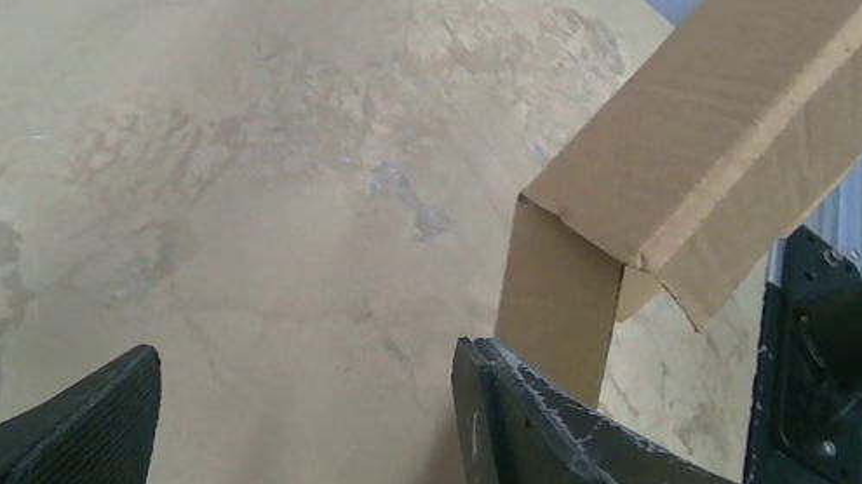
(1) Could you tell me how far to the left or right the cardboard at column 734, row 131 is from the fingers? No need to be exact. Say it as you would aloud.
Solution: Right: ninety-one millimetres
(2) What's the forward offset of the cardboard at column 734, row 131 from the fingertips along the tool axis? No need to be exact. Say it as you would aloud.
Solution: Forty-six millimetres
